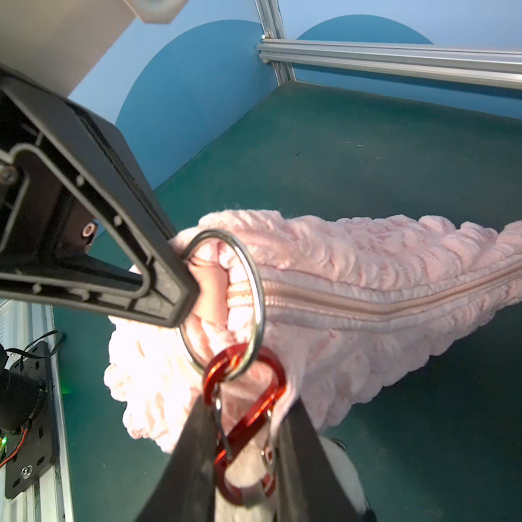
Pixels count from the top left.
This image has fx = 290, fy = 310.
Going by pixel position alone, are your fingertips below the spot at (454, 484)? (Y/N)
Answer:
N
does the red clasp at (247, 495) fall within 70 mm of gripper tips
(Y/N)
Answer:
Y
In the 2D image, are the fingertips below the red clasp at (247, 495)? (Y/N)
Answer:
N
